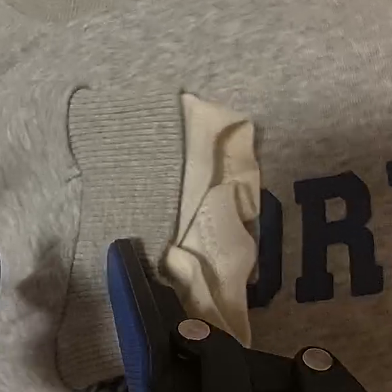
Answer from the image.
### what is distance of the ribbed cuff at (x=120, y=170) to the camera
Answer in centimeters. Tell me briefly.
It's 12.1 cm away.

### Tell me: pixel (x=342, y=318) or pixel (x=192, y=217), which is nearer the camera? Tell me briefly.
It looks like pixel (x=342, y=318) is nearer.

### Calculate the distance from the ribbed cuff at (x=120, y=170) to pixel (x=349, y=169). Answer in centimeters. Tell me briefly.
That's roughly 6.5 cm.

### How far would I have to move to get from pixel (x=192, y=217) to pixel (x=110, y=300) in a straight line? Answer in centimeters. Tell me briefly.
roughly 3.0 cm

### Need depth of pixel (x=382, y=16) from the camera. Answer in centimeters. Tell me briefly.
I'd estimate 9.5 cm.

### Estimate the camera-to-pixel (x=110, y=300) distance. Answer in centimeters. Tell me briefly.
Maybe 10.4 cm.

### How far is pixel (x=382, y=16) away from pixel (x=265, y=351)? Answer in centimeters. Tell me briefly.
Looks like 8.5 cm.

